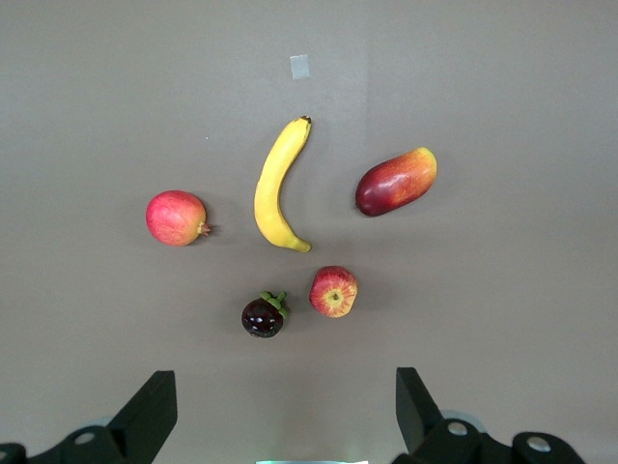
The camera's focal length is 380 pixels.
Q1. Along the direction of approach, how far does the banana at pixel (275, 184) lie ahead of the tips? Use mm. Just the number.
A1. 353

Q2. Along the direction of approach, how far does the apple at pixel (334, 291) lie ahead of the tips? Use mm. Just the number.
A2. 344

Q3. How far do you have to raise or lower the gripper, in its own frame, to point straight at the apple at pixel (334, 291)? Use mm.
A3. down by 43

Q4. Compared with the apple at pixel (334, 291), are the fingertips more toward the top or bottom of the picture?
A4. bottom

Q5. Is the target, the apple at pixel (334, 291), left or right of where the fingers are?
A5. right

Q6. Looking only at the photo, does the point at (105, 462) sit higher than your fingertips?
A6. no

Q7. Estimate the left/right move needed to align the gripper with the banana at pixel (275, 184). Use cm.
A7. left by 4.0

